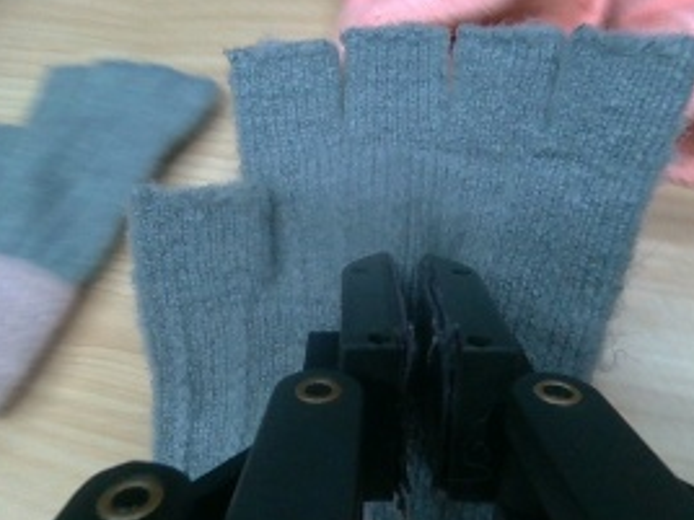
[request] Looking from the camera, how much further away is the spot at (684, 203) than the grey knit glove near (423, 190)? Give it in mm. Leave out the unit.
[reply] 89
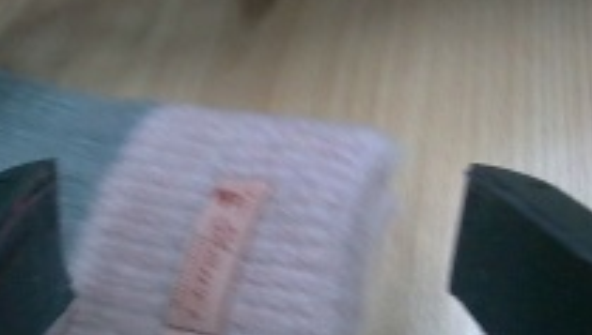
[request] Looking from the camera, how much further away is the spot at (390, 302) than the spot at (18, 322)? Give it in mm. Leave out the unit.
[reply] 58
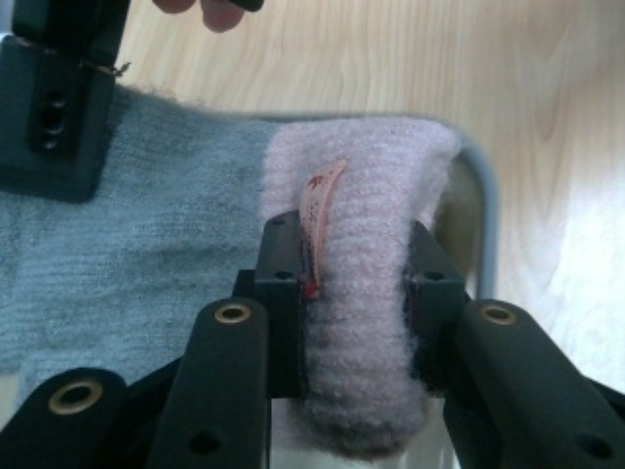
[request] Looking from the camera, how much further away is the spot at (549, 18) than the pink cuff near (366, 294)? Give it in mm. Leave out the unit.
[reply] 188
